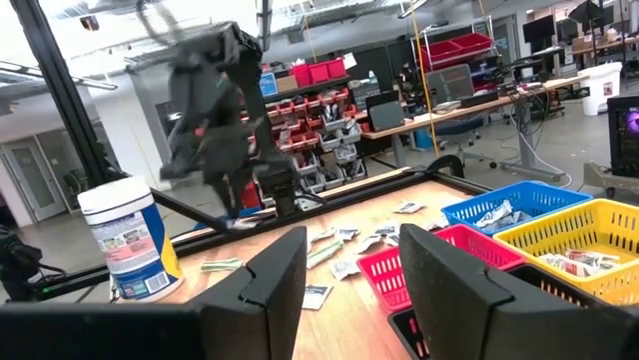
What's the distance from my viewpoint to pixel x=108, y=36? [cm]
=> I'd estimate 402.6 centimetres.
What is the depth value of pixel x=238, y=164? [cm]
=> Pixel x=238, y=164 sits about 43.7 centimetres away.
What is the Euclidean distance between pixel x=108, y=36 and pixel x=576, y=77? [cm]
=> ~499.4 centimetres
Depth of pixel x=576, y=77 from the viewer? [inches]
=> That's 96.2 inches.
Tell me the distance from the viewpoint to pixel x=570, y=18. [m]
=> Maybe 4.553 metres.
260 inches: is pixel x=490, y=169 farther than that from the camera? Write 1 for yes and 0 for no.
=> 0
